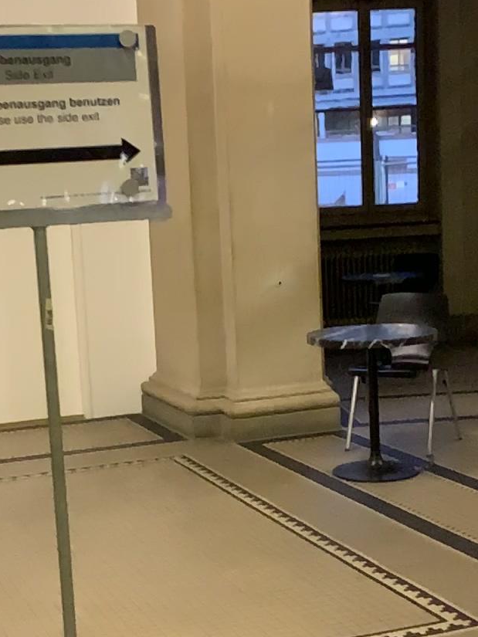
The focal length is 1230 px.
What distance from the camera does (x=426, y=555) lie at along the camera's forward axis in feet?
15.4

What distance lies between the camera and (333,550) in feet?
16.0

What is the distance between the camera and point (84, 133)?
2064 millimetres

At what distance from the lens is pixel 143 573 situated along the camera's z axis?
470 centimetres

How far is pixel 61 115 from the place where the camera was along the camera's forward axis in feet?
6.73

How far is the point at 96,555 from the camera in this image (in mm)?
4913
